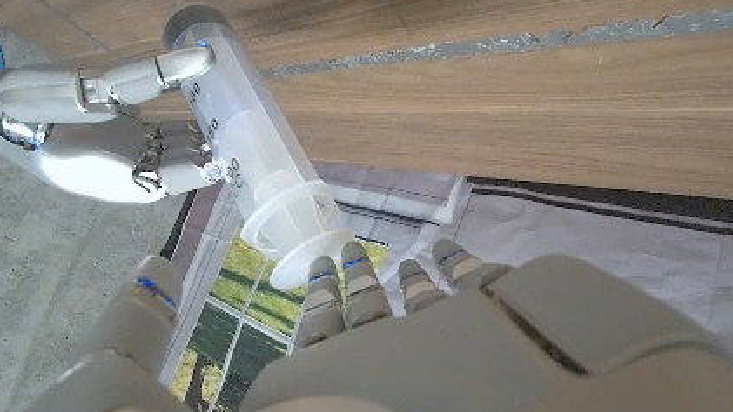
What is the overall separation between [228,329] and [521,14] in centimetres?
67.6

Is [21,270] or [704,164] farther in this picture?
[21,270]

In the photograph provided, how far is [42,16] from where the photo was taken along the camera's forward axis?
60.5cm

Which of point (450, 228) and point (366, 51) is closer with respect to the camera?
point (366, 51)

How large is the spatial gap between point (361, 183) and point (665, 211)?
445 mm

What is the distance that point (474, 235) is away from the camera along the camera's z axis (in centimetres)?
57.4

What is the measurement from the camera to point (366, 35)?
0.40 m

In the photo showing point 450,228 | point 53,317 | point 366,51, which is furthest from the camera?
point 53,317

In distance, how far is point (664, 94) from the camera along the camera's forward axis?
34.2 centimetres

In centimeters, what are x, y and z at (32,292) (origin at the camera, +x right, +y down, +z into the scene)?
(-68.2, 16.4, 77.2)

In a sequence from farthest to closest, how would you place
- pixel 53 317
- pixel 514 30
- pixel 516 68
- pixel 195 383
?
pixel 53 317
pixel 195 383
pixel 516 68
pixel 514 30

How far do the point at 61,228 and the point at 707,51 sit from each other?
1036 mm

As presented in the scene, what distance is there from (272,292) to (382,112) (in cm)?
38.1

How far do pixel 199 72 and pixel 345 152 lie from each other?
463 millimetres

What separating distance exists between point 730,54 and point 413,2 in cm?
23.4

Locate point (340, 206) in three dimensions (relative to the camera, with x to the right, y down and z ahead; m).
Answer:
(-0.049, 0.002, 0.724)

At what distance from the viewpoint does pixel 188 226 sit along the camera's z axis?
3.069 feet

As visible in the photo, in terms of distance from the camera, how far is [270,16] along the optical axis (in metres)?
0.42

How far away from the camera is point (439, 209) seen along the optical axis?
62.1 cm

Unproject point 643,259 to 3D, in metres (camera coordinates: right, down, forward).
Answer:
(0.326, 0.060, 0.463)

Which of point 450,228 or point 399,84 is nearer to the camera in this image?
point 399,84

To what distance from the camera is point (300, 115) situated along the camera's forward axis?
2.042 feet

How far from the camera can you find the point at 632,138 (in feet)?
1.33
